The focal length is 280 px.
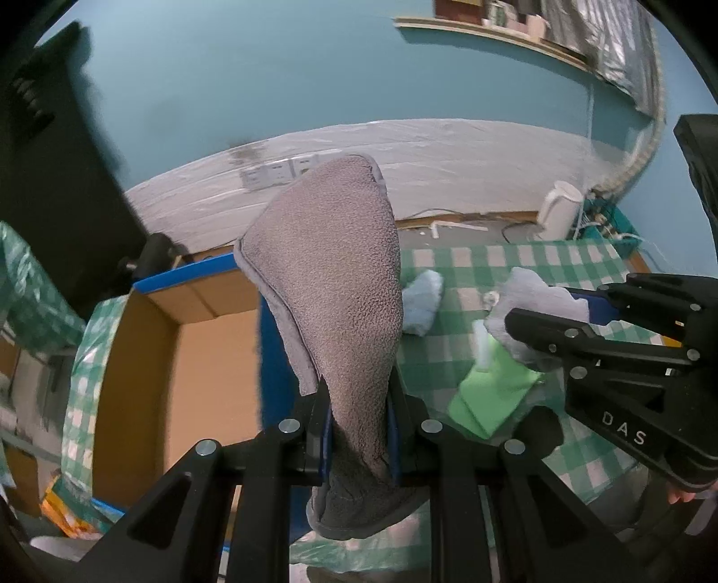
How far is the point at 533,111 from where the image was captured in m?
0.60

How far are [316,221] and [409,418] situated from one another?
3.98 inches

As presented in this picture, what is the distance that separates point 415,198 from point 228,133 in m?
0.66

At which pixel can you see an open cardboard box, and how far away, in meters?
(202, 359), 0.350 meters

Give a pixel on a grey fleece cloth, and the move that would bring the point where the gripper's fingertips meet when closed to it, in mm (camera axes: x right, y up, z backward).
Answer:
(332, 287), offset (-10, 41, 18)

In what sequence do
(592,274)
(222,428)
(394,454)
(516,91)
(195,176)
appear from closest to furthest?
(394,454) < (222,428) < (592,274) < (516,91) < (195,176)

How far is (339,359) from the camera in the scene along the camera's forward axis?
0.10m

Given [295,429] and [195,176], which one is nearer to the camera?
[295,429]

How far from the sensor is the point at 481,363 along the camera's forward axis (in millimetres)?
313

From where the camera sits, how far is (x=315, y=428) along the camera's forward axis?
0.250 feet

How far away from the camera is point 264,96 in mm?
567

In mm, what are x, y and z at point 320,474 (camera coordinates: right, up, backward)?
(-10, -47, -65)

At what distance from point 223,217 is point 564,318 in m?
1.02

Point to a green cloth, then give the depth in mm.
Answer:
[492, 393], 288 mm

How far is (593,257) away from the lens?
376mm

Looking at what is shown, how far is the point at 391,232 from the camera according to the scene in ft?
0.42

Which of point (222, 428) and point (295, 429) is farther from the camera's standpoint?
point (222, 428)

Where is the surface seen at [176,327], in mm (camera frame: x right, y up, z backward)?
(-299, -42, -384)

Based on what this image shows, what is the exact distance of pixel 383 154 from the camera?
0.76 metres

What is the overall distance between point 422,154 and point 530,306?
0.79 meters
